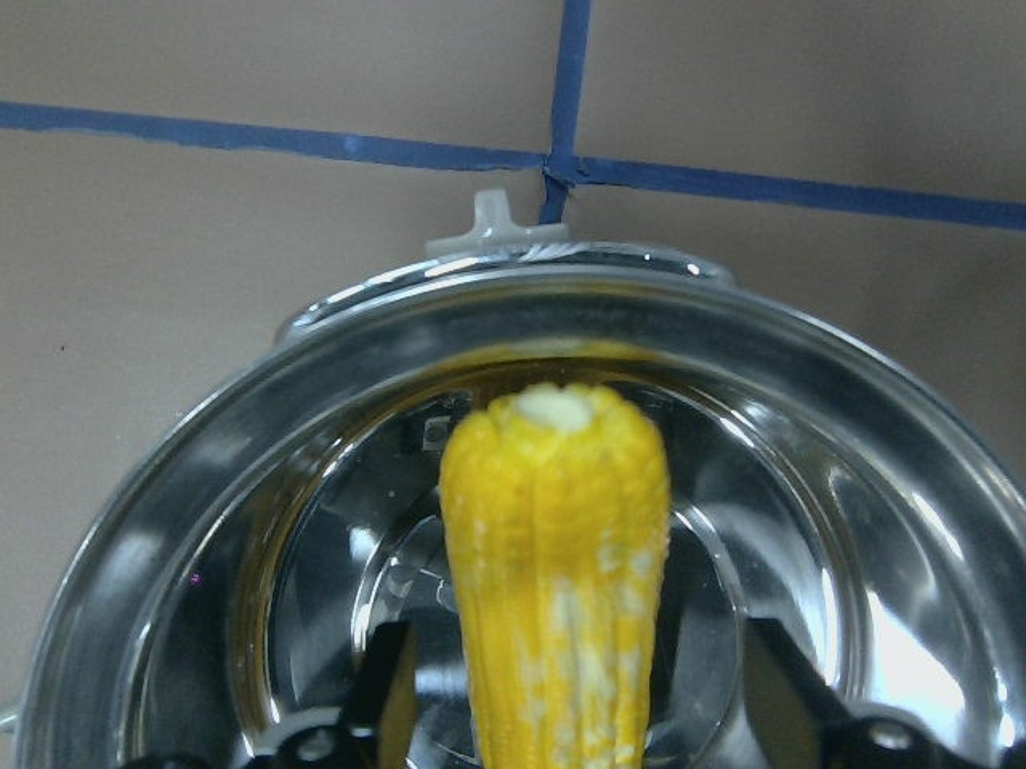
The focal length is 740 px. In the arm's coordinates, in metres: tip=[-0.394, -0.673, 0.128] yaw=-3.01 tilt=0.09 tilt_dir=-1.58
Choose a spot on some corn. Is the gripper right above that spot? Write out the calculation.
Corn: pixel (553, 487)
Going straight down, the gripper lands at: (564, 603)
Error right in the picture ≈ -0.003 m
Error up in the picture ≈ 0.032 m
Picture right, in the arm's axes = (cos(yaw), sin(yaw)) = (cos(-3.01), sin(-3.01)) = (-0.991, -0.131)
Picture up, in the arm's axes = (-sin(yaw), cos(yaw)) = (0.131, -0.991)
Move = error right × picture right + error up × picture up = -0.003 × (-0.991, -0.131) + 0.032 × (0.131, -0.991) = (0.007, -0.031) m
Goal = tip + move = (-0.394, -0.673) + (0.007, -0.031) = (-0.387, -0.704) m
Length of the move = √(0.007² + (-0.031)²) = 0.032 m
Lined up (within 0.02 m)? 0.032 ≥ 0.02, so no
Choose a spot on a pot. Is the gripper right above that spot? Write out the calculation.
Pot: pixel (842, 511)
Going straight down, the gripper lands at: (564, 603)
Error right in the picture ≈ 0.080 m
Error up in the picture ≈ 0.019 m
Picture right, in the arm's axes = (cos(yaw), sin(yaw)) = (cos(-3.01), sin(-3.01)) = (-0.991, -0.131)
Picture up, in the arm's axes = (-sin(yaw), cos(yaw)) = (0.131, -0.991)
Move = error right × picture right + error up × picture up = 0.080 × (-0.991, -0.131) + 0.019 × (0.131, -0.991) = (-0.077, -0.029) m
Goal = tip + move = (-0.394, -0.673) + (-0.077, -0.029) = (-0.471, -0.702) m
Length of the move = √((-0.077)² + (-0.029)²) = 0.082 m
Lined up (within 0.02 m)? 0.082 ≥ 0.02, so no
